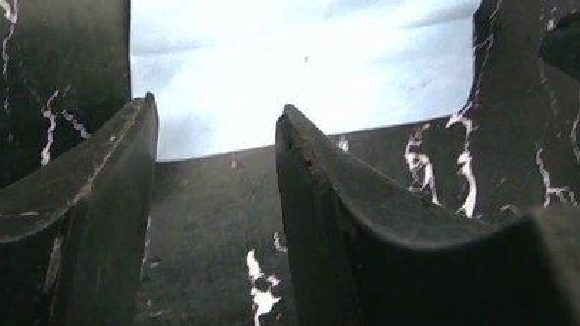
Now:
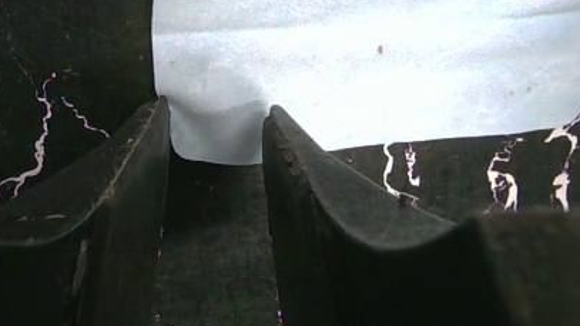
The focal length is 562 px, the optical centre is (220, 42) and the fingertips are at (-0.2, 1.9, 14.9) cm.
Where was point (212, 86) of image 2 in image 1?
[177, 93]
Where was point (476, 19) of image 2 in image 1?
[376, 31]
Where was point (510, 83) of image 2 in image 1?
[410, 80]
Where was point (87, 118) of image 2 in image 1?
[84, 127]
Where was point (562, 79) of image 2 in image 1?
[448, 74]
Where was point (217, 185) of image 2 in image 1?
[188, 179]
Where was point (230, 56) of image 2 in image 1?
[191, 69]
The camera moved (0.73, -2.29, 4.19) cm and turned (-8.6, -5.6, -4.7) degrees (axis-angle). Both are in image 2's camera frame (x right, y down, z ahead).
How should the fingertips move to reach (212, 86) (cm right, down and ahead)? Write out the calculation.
In image 1: (177, 93)
Lens distortion: small
Without the rotation = (177, 93) rotated by (8.6, 5.6, 4.7) degrees = (232, 7)
Shift in y = 7 − 86 = -79 px
Pixels from centre = 7 − 42 = -35 px
Depth = (focal length × move down − pixels from centre × move ahead) / shift = (562 × (-2.29) − (-35) × 4.19) / (-79) = (-1286.98 − (-146.65)) / (-79) = -1140.33 / (-79) = 14.4 cm
Right of the camera = (x − centre x) × depth / focal length = (212 − 220) × 14.4 / 562 = -0.2 cm
Down from the camera = (y − centre y) × depth / focal length = (86 − 42) × 14.4 / 562 = 1.1 cm
Offset = (right, down, depth) − fingertips = (-0.2, 1.1, 14.4) − (-0.2, 1.9, 14.9) = (0.0, -0.8, -0.5) cm
Between the fingers? yes
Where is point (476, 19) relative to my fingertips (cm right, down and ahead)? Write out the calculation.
In image 1: (376, 31)
Lens distortion: small
Without the rotation = (376, 31) rotated by (8.6, 5.6, 4.7) degrees = (443, -40)
Shift in y = -40 − 19 = -59 px
Pixels from centre = -40 − 42 = -82 px
Depth = (focal length × move down − pixels from centre × move ahead) / shift = (562 × (-2.29) − (-82) × 4.19) / (-59) = (-1286.98 − (-343.58)) / (-59) = -943.4 / (-59) = 16.0 cm
Right of the camera = (x − centre x) × depth / focal length = (476 − 220) × 16.0 / 562 = 7.3 cm
Down from the camera = (y − centre y) × depth / focal length = (19 − 42) × 16.0 / 562 = -0.7 cm
Offset = (right, down, depth) − fingertips = (7.3, -0.7, 16.0) − (-0.2, 1.9, 14.9) = (7.5, -2.6, 1.1) cm
Between the fingers? no
